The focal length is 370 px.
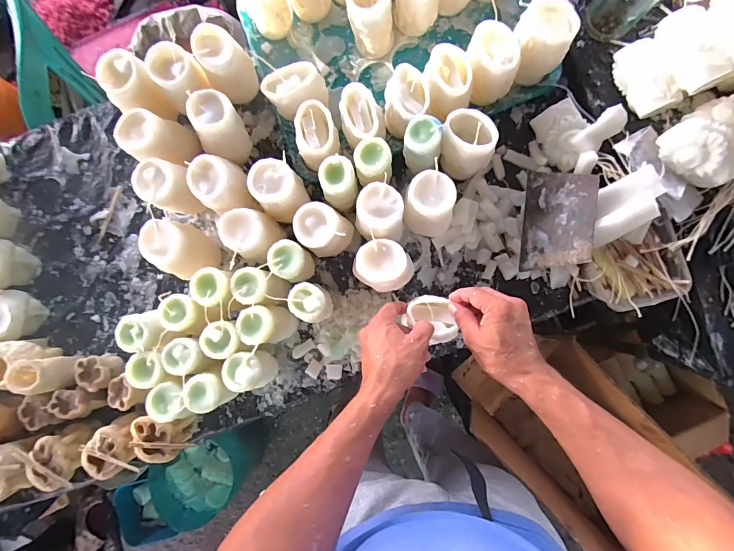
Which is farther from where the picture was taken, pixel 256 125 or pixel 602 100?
pixel 256 125

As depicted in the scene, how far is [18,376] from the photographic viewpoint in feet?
1.668

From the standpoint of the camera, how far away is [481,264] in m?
0.584

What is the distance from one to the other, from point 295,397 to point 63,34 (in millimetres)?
1664

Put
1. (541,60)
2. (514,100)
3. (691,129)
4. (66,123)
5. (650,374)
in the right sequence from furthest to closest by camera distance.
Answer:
1. (650,374)
2. (66,123)
3. (514,100)
4. (541,60)
5. (691,129)

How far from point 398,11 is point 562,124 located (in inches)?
11.87

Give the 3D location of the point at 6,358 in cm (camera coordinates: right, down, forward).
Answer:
(-52.0, 12.0, 53.7)

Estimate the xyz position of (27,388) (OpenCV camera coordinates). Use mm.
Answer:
(-458, 152, 502)

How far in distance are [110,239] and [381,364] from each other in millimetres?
520

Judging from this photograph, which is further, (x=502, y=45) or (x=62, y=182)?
(x=62, y=182)

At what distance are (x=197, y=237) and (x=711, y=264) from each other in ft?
2.410

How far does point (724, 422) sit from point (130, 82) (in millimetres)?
1549

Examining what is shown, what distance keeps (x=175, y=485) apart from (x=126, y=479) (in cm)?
13.4

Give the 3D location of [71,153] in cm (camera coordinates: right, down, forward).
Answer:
(-50.5, -20.8, 63.6)

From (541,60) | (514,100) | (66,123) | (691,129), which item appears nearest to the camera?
(691,129)

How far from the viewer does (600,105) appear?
538 mm

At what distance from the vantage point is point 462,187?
0.594m

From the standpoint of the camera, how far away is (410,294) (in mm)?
592

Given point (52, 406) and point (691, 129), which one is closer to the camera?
point (691, 129)

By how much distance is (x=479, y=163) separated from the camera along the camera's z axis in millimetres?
532

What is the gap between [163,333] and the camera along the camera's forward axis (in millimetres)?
504

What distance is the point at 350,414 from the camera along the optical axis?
0.391 m

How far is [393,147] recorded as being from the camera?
0.602m
